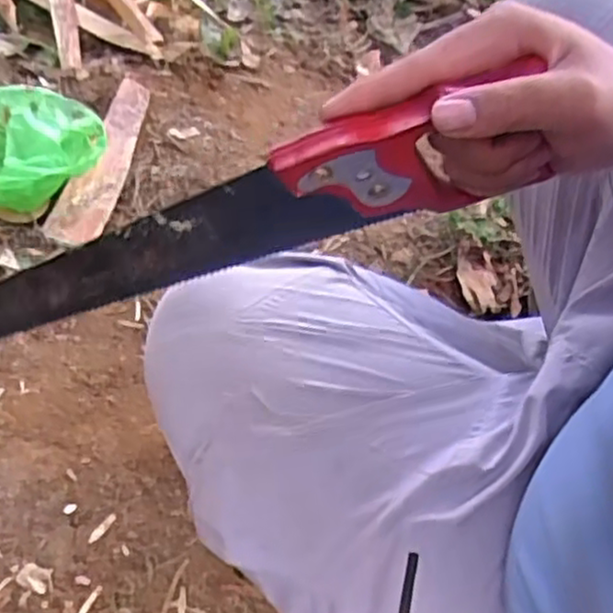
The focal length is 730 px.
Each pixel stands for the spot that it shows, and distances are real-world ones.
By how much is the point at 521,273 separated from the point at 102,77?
0.599 metres

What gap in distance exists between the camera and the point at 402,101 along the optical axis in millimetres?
343

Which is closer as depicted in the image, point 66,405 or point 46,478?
point 46,478

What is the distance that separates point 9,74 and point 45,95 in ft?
0.527

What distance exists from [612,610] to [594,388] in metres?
0.188

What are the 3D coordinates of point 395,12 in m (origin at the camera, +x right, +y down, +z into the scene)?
(0.162, -0.530, 1.305)

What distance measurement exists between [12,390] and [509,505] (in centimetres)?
41.9

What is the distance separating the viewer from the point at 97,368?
2.234 feet

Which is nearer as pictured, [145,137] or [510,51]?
[510,51]

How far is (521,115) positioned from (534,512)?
239 millimetres

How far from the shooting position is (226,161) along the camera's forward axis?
35.88 inches

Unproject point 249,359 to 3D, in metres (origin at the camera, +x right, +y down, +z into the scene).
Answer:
(-0.036, 0.034, 0.465)

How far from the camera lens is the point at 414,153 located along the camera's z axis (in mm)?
356

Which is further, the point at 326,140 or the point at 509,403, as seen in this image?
the point at 509,403

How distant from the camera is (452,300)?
32.69 inches

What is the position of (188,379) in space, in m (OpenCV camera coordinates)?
(-0.077, 0.048, 0.478)

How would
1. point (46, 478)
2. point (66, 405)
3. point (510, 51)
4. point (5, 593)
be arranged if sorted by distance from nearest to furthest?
point (510, 51) → point (5, 593) → point (46, 478) → point (66, 405)

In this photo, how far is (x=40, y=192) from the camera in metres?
0.776

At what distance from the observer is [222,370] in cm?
46.6

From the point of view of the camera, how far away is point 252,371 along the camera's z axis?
0.463 metres

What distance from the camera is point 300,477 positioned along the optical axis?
459 millimetres

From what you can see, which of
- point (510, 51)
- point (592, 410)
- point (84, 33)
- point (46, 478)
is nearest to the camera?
point (510, 51)

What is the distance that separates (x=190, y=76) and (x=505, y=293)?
534 mm
